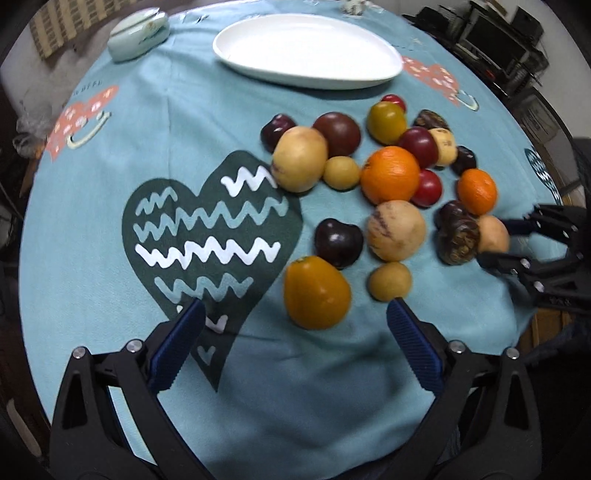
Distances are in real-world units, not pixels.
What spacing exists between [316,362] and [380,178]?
0.125m

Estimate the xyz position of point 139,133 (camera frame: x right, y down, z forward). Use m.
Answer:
(-0.155, -0.100, 0.171)

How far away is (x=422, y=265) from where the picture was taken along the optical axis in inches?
5.93

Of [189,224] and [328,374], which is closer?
[328,374]

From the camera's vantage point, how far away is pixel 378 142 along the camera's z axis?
7.45 inches

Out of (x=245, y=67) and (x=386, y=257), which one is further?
(x=245, y=67)

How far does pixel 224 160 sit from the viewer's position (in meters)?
0.164

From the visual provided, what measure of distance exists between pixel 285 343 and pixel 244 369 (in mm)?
31

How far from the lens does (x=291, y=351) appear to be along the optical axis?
12.4 centimetres

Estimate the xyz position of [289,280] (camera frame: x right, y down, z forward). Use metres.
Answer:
(-0.003, 0.024, 0.116)

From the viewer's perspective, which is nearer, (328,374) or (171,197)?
(328,374)

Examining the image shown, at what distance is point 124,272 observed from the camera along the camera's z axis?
12.9cm

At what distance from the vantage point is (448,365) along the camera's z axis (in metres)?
0.057

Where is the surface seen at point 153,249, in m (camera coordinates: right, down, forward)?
(-0.099, 0.011, 0.137)

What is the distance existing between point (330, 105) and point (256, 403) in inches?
10.14

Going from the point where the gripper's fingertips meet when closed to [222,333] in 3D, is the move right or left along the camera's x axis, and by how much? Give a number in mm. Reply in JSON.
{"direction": "left", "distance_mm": 45}

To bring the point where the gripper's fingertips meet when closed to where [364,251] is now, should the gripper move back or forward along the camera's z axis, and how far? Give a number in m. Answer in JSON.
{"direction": "forward", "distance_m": 0.020}

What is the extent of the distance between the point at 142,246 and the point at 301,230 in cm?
11.6

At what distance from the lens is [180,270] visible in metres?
0.134

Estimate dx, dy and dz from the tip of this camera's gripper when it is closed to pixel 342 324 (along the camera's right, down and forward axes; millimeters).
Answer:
(30, 22, 2)

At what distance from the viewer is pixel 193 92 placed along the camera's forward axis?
0.196 metres

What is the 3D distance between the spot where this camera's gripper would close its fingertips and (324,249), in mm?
31

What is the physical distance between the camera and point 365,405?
112mm

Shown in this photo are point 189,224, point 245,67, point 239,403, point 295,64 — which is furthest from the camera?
point 295,64

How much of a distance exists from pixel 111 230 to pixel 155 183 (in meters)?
0.054

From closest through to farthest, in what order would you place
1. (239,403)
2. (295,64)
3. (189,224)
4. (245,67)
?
(239,403) → (189,224) → (245,67) → (295,64)

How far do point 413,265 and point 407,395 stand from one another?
0.097 metres
